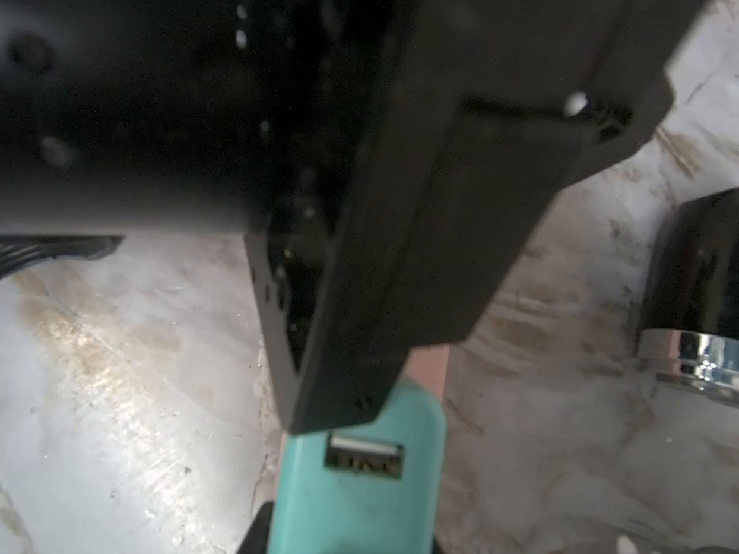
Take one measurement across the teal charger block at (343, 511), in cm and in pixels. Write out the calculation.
Physical size ≈ 2.5 cm
Edge pixels: (276, 503), (434, 522)
Size in pixels = √((434 - 276)² + (522 - 503)²) = 159 px
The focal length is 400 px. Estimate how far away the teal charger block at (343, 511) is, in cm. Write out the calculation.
Depth = focal length × physical size / size in pixels = 400 × 2.5 / 159 = 6.3 cm
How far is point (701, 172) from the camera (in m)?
0.163
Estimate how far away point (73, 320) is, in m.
0.130
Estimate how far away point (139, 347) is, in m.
0.132
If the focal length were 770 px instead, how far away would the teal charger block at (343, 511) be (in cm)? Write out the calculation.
Depth = focal length × physical size / size in pixels = 770 × 2.5 / 159 = 12.1 cm
